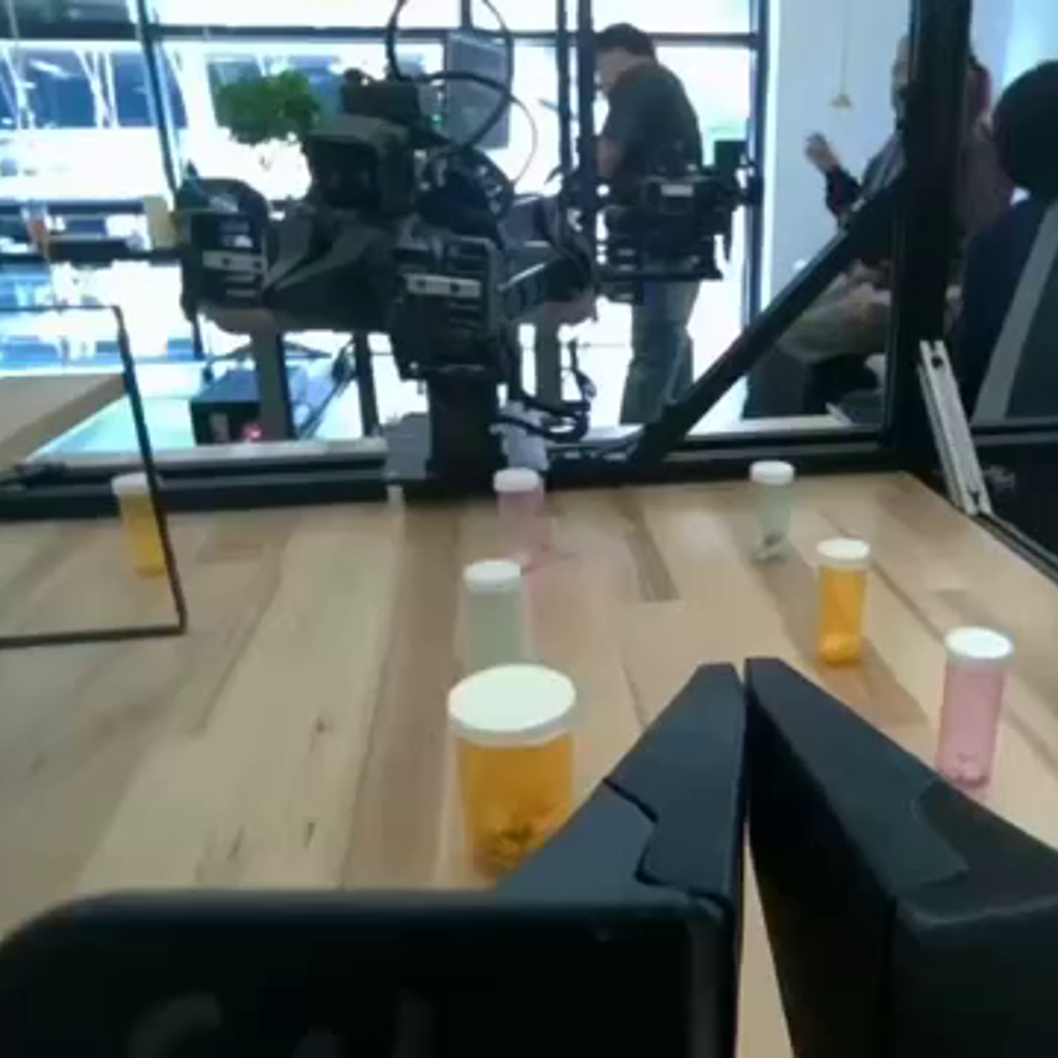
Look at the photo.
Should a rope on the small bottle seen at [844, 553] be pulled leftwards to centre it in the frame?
yes
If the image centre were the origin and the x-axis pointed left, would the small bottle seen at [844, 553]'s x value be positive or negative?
negative
